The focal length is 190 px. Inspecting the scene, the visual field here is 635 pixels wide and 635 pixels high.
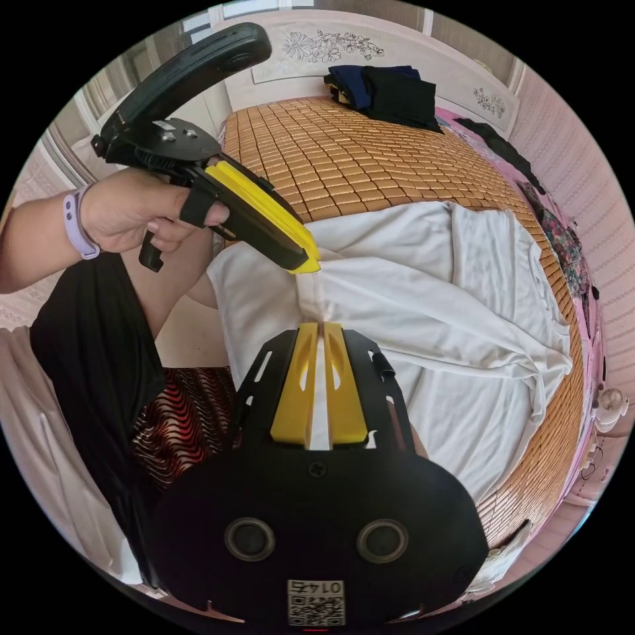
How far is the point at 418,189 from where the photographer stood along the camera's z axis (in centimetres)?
24.6

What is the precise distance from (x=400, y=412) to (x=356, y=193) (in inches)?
11.52

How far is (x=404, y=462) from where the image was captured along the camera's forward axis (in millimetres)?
43

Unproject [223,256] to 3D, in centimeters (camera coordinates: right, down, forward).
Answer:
(-11.9, -8.5, 21.5)

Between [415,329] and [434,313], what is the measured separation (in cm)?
3.4

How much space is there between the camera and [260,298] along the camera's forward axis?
0.202 meters

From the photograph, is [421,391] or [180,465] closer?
[421,391]

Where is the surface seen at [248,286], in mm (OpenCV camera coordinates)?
(-78, -43, 206)

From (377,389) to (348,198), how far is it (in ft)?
0.882

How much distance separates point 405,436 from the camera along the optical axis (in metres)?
0.055

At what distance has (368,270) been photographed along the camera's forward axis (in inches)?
8.01

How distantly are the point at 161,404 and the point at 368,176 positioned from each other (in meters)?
0.533

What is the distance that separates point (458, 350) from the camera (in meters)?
0.182

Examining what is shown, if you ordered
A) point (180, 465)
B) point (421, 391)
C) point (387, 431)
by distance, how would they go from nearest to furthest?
point (387, 431) < point (421, 391) < point (180, 465)

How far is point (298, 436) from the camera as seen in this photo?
0.188ft

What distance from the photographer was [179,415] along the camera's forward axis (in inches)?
10.44

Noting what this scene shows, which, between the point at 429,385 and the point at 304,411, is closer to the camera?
the point at 304,411

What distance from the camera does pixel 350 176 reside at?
0.823 ft

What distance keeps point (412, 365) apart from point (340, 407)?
0.150m

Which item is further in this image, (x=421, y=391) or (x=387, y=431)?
(x=421, y=391)

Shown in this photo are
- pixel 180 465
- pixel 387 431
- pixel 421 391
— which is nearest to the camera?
pixel 387 431

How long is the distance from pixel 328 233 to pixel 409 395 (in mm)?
207

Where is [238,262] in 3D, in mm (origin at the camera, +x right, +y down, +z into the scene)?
(-95, -74, 210)
